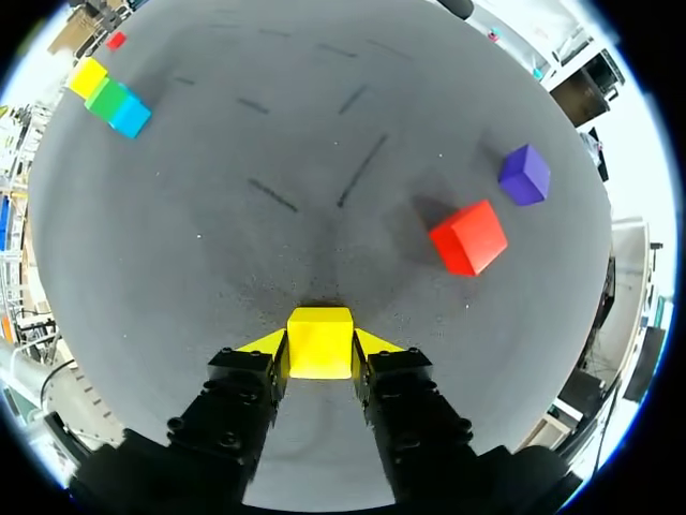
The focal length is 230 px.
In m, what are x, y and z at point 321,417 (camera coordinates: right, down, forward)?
(-0.005, 0.118, 0.127)

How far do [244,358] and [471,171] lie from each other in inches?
6.66

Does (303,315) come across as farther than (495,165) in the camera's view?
No

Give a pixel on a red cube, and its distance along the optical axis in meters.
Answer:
(470, 238), 0.096 meters

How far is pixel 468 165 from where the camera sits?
0.128 meters

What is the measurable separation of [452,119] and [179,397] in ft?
1.001

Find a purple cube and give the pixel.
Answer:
[524, 174]

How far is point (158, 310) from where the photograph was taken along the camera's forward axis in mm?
127

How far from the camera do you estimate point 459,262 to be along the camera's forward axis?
107 mm

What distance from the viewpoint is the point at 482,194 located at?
0.128 metres

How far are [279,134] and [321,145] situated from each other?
28 mm

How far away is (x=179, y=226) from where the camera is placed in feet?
0.420

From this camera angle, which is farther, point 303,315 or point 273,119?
point 273,119

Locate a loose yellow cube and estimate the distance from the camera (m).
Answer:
[321, 340], 0.097 m

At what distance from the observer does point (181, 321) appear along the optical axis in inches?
5.00

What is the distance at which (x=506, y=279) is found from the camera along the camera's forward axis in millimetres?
127

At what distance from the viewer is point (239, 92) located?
0.130 meters

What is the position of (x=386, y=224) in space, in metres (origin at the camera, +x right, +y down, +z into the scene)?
(0.033, -0.015, 0.128)

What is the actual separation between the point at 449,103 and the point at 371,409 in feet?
0.641
